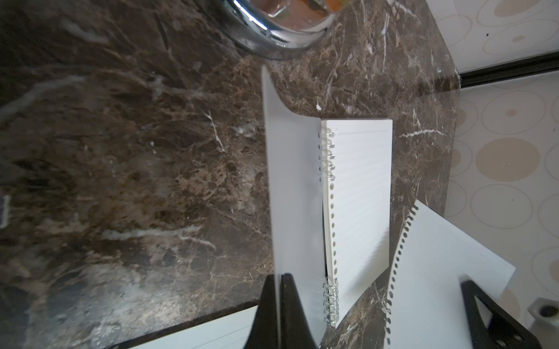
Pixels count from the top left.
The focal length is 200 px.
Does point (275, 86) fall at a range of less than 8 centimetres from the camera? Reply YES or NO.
NO.
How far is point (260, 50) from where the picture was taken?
13.6 centimetres.
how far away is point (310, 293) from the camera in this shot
18.5 centimetres.
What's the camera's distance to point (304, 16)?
13.9 centimetres.
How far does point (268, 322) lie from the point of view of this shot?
6.6 centimetres.
